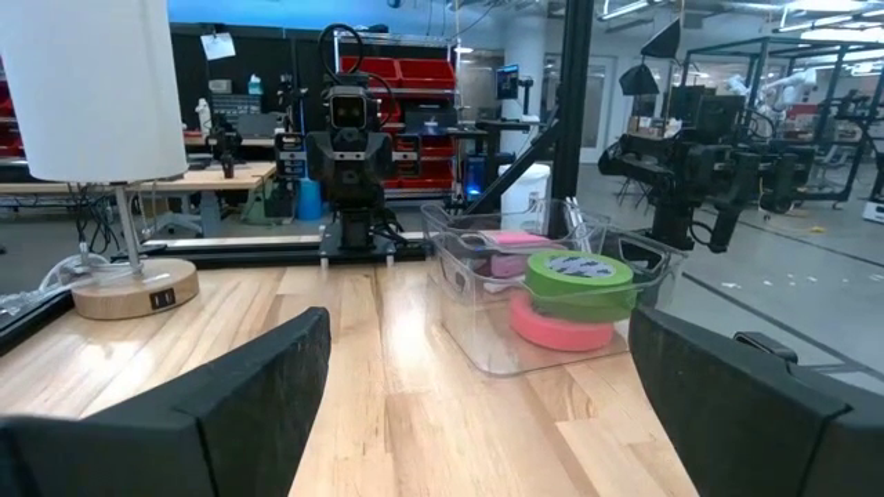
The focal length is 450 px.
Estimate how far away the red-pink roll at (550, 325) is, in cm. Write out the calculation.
True span ≈ 11.2 cm
Opposite edges: (510, 311), (605, 345)
Span in pixels = √((605 - 510)² + (345 - 311)²) = 101 px
Depth = focal length × true span / span in pixels = 450 × 11.2 / 101 = 49.9 cm
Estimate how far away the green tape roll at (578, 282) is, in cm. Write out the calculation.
True span ≈ 12.4 cm
Opposite edges: (525, 281), (636, 291)
Span in pixels = √((636 - 525)² + (291 - 281)²) = 111 px
Depth = focal length × true span / span in pixels = 450 × 12.4 / 111 = 50.3 cm
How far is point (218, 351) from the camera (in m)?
0.480
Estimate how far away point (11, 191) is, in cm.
180.6
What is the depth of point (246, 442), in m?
0.069
